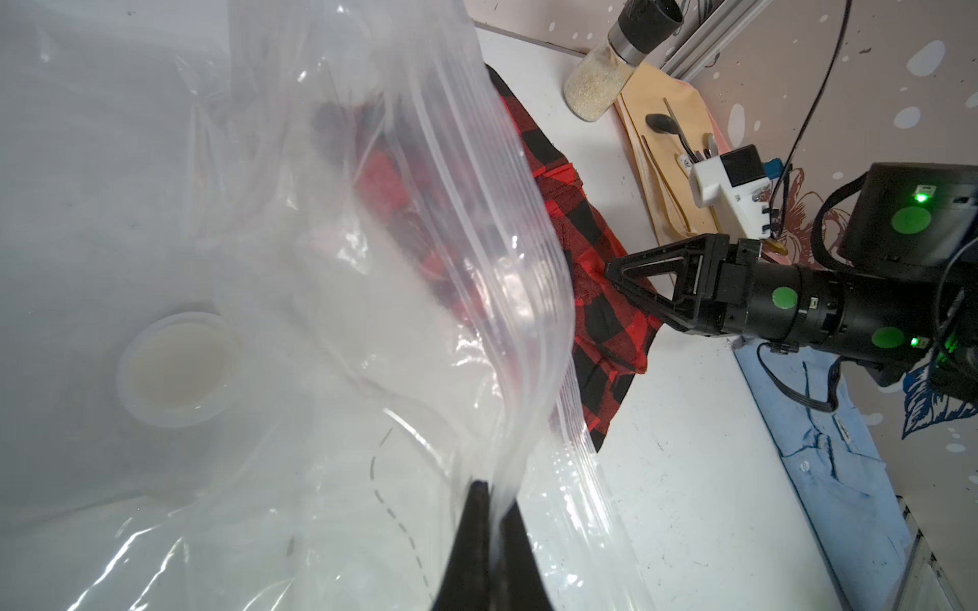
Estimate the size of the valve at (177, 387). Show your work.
Physical span ≈ 5.6 cm
Edges: (177, 313), (177, 428)
Apparent span = 428 - 313 = 115 px
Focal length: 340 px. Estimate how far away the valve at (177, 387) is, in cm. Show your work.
Depth = focal length * physical span / apparent span = 340 * 5.6 / 115 = 16.6 cm
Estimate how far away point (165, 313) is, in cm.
18.4
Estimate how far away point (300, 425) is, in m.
0.194
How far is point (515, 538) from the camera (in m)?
0.072
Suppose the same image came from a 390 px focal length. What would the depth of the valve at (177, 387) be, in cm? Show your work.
Depth = focal length * physical span / apparent span = 390 * 5.6 / 115 = 19.0 cm
